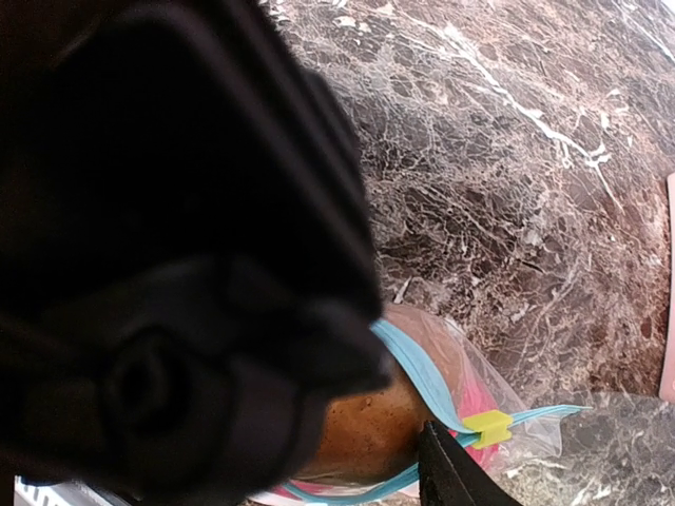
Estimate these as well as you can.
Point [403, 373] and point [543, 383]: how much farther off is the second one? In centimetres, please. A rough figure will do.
10

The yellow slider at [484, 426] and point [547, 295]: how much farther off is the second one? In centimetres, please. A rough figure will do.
10

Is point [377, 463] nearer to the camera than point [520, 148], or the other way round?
point [377, 463]

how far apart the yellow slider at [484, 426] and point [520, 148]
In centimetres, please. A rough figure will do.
19

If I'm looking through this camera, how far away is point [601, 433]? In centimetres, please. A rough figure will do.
19

